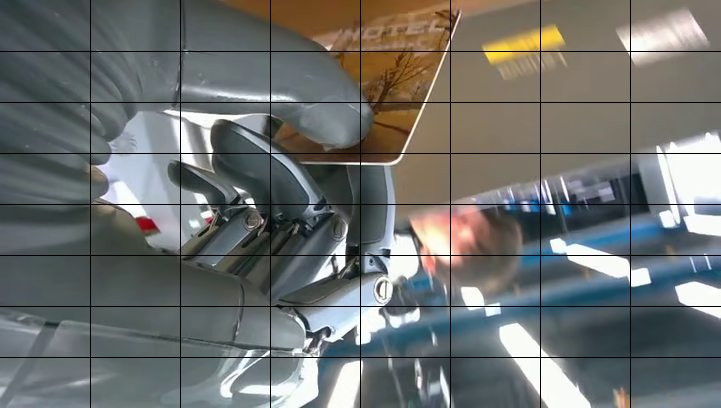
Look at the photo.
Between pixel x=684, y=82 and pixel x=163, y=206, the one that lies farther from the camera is pixel x=163, y=206.
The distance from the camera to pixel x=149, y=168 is 1371 millimetres.
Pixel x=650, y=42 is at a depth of 331 millimetres.
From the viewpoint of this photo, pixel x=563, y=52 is 346 millimetres away.
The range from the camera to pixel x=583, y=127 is 324 millimetres.
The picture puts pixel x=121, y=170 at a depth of 1396 millimetres.
